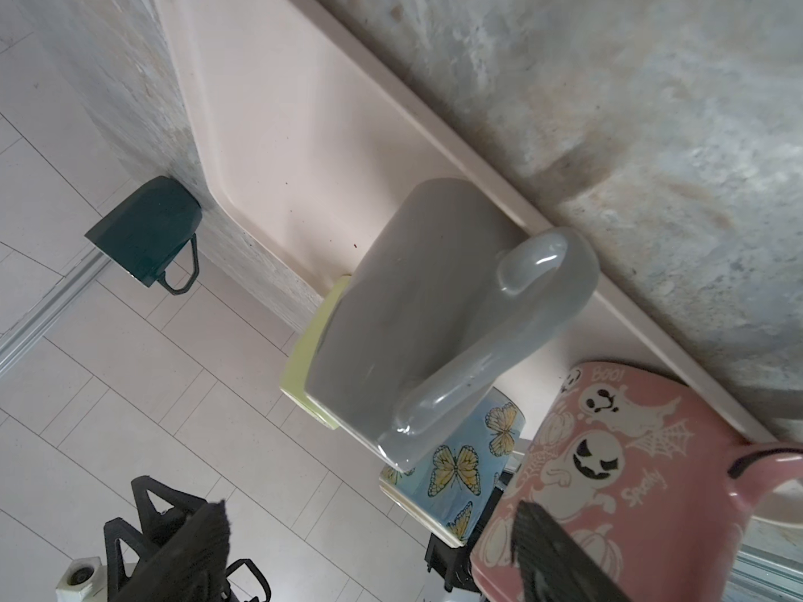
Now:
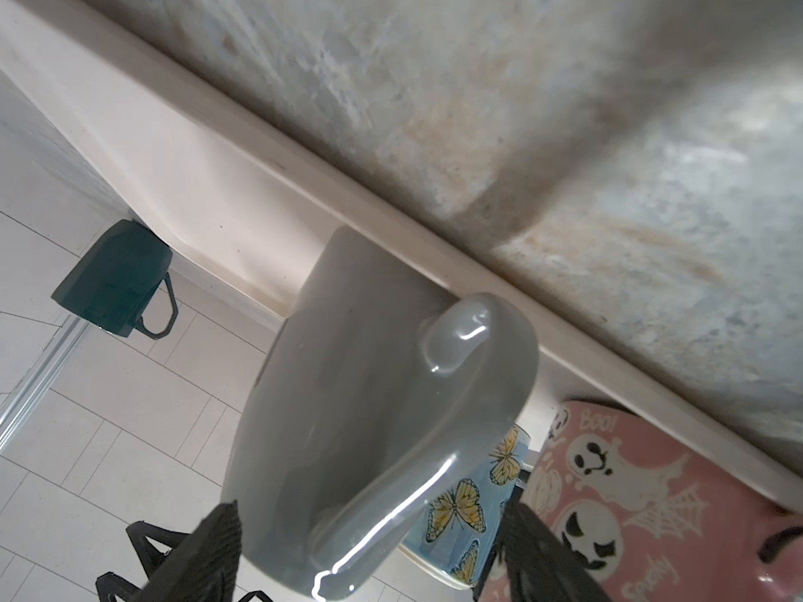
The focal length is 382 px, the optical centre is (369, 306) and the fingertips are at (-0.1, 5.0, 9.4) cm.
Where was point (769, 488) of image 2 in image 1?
[740, 422]
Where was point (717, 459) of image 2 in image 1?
[705, 394]
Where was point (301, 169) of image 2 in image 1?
[428, 117]
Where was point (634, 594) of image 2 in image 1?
[631, 496]
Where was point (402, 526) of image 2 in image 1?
[477, 394]
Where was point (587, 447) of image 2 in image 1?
[597, 393]
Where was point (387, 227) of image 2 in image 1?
[485, 173]
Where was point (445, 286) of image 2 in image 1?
[522, 225]
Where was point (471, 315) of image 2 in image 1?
[548, 245]
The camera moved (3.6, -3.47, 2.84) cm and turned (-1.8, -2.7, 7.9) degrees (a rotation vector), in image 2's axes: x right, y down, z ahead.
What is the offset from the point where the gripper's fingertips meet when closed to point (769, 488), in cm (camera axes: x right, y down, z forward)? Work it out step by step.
Same point in image 1: (740, 422)
Lens distortion: small
Corrected for the turn = (740, 422) rotated by (1.8, 2.7, -7.9) degrees = (786, 359)
Disparity in y = 359 - 488 = -129 px
Pixels from centre = 359 - 306 = 53 px
Depth = (focal length · move down - pixels from centre · move ahead) / disparity = (382 · (-3.47) - 53 · 2.84) / (-129) = (-1325.54 - 150.52) / (-129) = -1476.06 / (-129) = 11.4 cm
Right of the camera ≈ 12.0 cm
Down from the camera ≈ 5.1 cm
Offset = (right, down, depth) - fingertips = (12.0, 5.1, 11.4) - (-0.1, 5.0, 9.4) = (12.1, 0.1, 2.0) cm
Would closing now pinch that exact spot? no
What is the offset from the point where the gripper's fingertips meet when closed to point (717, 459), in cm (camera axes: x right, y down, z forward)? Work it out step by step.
Same point in image 1: (705, 394)
Lens distortion: small
Corrected for the turn = (705, 394) rotated by (1.8, 2.7, -7.9) degrees = (745, 335)
Disparity in y = 335 - 459 = -124 px
Pixels from centre = 335 - 306 = 29 px
Depth = (focal length · move down - pixels from centre · move ahead) / disparity = (382 · (-3.47) - 29 · 2.84) / (-124) = (-1325.54 - 82.36) / (-124) = -1407.9 / (-124) = 11.4 cm
Right of the camera ≈ 10.4 cm
Down from the camera ≈ 4.2 cm
Offset = (right, down, depth) - fingertips = (10.4, 4.2, 11.4) - (-0.1, 5.0, 9.4) = (10.5, -0.8, 2.0) cm
Would closing now pinch that exact spot? no
